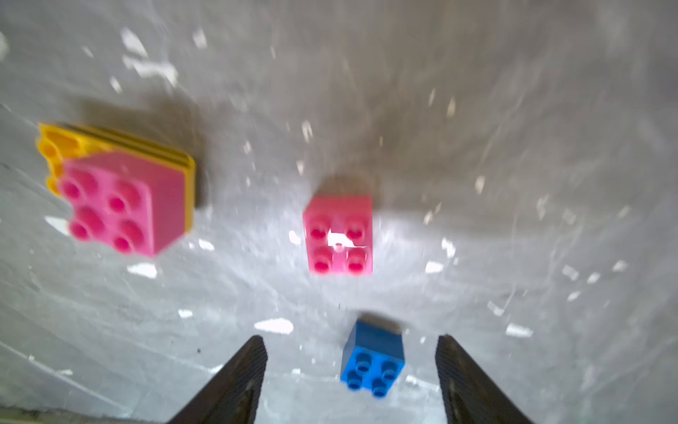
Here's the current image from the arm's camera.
In the frame, is the blue square lego brick @ (373, 359) right or left of the jaws? right
quick one: does the pink square brick @ (123, 193) have to move left or right to line up with the gripper? right
i need to know: does the blue square lego brick @ (373, 359) go farther from the camera or closer to the camera when it's moved to the pink square brick @ (123, 193)? closer
I need the image direction: is the pink square brick @ (123, 193) up or down from the blue square lego brick @ (373, 359) in this shot? up
